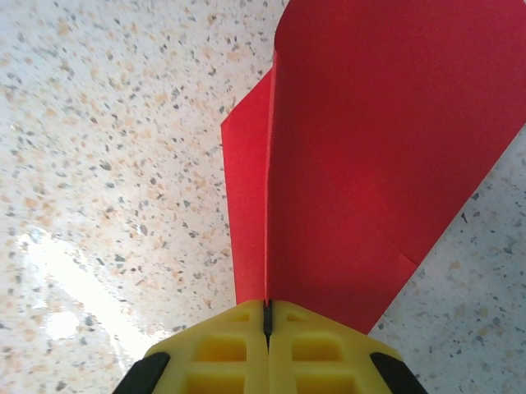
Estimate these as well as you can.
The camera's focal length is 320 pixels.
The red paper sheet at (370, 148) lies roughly 7.8 centimetres from the fingertips.
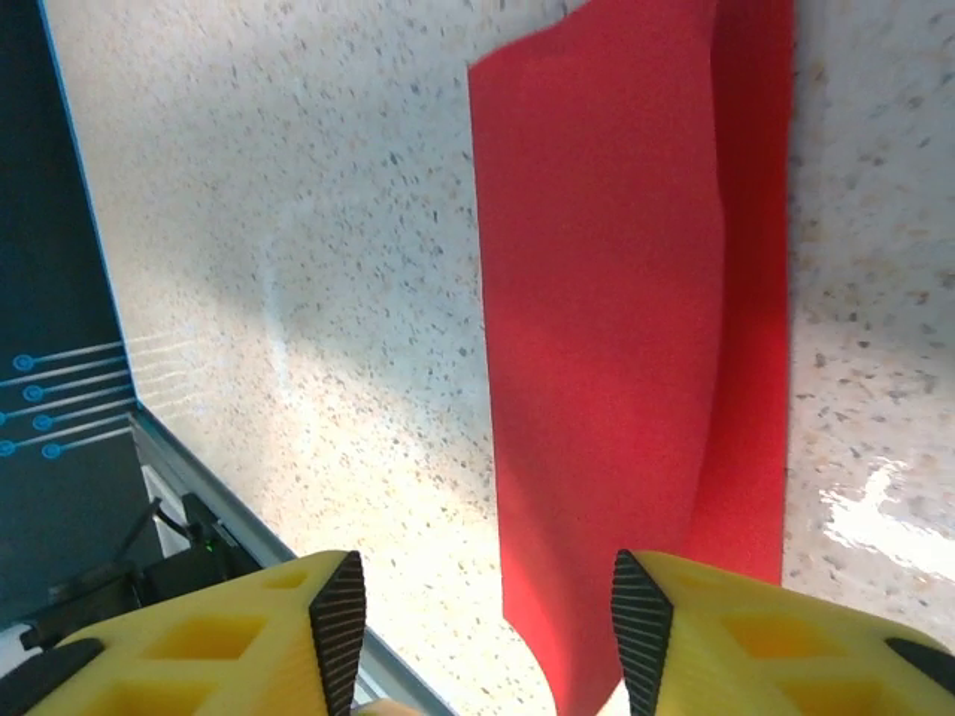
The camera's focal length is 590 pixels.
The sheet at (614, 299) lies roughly 8.8 centimetres from the fingertips.
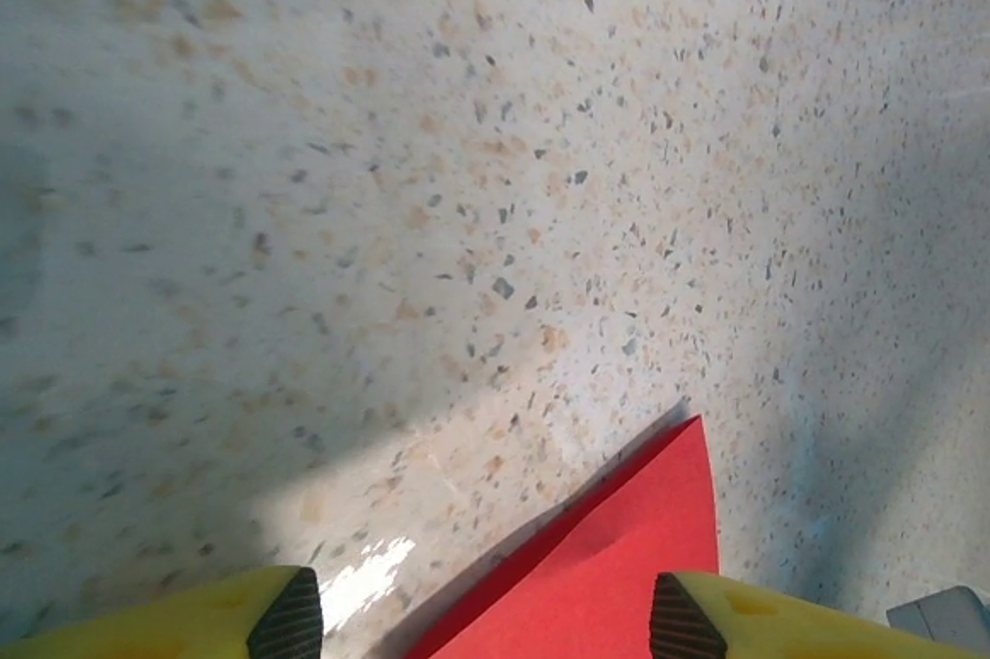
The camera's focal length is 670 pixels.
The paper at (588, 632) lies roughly 6.4 centimetres from the fingertips.
